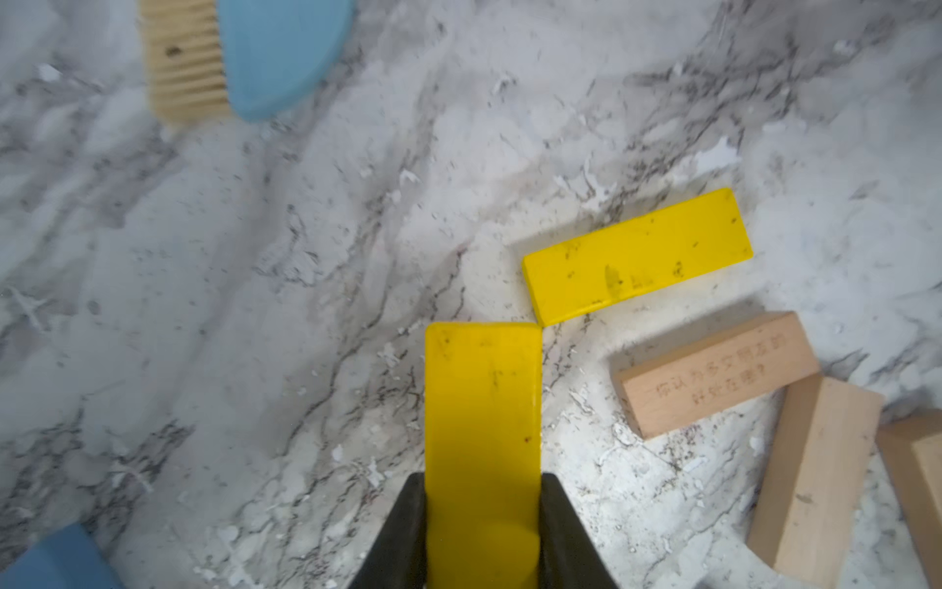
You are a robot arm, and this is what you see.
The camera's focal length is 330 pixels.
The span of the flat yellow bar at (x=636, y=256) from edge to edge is 2.9 centimetres.
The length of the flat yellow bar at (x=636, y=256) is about 9.2 centimetres.
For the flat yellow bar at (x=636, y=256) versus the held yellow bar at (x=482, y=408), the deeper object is the flat yellow bar.
